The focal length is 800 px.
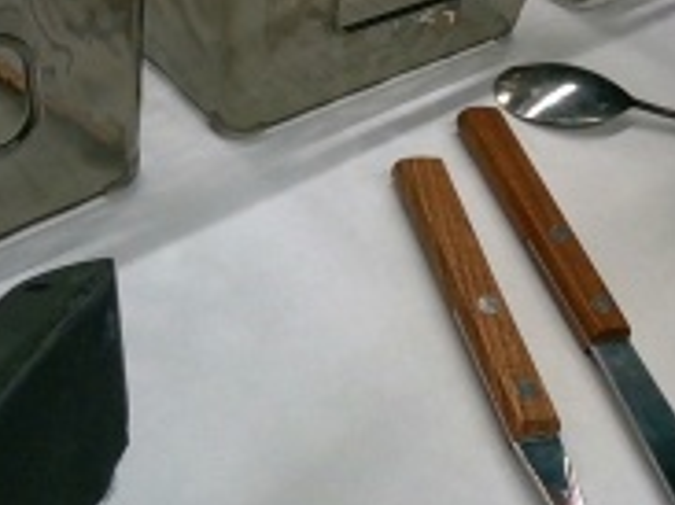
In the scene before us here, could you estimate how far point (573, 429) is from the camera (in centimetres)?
20.5

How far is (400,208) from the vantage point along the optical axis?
0.250 m

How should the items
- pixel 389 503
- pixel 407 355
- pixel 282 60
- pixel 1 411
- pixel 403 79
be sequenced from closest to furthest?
pixel 1 411 → pixel 389 503 → pixel 407 355 → pixel 282 60 → pixel 403 79

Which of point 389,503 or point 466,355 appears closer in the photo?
point 389,503

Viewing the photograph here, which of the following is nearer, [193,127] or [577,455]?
[577,455]

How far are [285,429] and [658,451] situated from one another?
0.308ft

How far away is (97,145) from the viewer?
0.702ft

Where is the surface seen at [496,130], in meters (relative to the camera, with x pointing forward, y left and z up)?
(0.269, -0.054, 0.041)

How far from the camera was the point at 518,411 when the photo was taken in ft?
0.639

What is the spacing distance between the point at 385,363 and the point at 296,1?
0.105 metres

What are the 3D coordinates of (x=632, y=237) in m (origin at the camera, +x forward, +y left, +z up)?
(0.261, -0.097, 0.005)

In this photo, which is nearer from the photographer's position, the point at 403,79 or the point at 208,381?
the point at 208,381

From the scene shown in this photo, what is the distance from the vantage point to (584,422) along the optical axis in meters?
0.207

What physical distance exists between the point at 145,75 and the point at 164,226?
0.070m

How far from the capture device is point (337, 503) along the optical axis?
180 millimetres

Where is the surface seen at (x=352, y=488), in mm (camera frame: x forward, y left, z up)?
(184, -3, -54)

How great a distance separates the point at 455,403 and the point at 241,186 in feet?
0.302

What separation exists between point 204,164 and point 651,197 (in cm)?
15.4

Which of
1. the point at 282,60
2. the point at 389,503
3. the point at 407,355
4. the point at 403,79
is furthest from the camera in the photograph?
the point at 403,79

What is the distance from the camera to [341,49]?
259 mm

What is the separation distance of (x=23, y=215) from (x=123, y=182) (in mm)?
31

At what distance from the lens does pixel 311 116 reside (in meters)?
0.272

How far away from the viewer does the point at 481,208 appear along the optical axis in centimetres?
25.6
